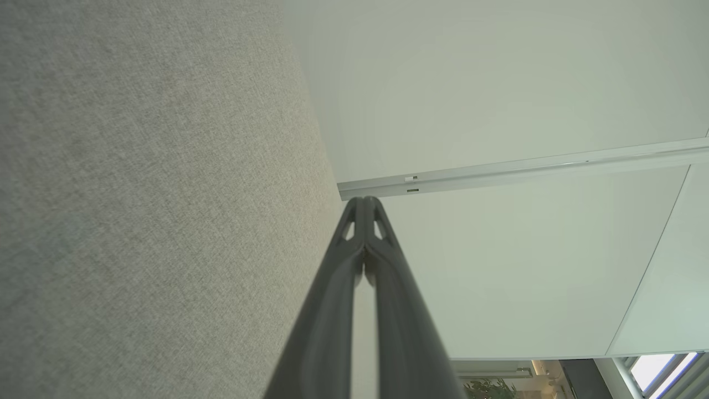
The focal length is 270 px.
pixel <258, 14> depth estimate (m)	0.27
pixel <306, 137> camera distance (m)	0.35
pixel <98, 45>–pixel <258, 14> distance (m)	0.19
